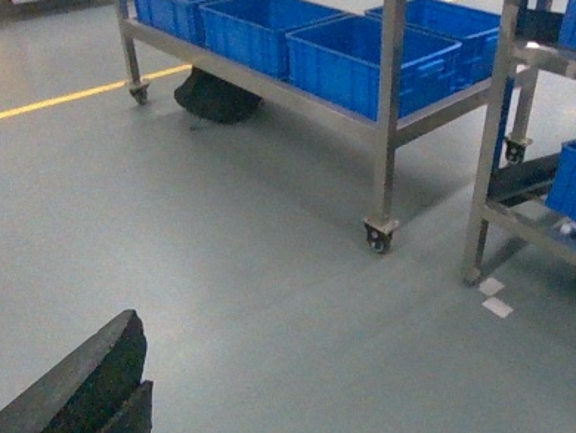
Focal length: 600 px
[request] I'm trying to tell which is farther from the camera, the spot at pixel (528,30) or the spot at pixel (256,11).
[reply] In this photo, of the spot at pixel (528,30) and the spot at pixel (256,11), the more distant one is the spot at pixel (256,11).
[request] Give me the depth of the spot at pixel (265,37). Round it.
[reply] The spot at pixel (265,37) is at a depth of 1.8 m.
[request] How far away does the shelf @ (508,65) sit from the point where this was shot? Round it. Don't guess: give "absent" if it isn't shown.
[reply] The shelf @ (508,65) appears at a camera distance of 1.2 m.
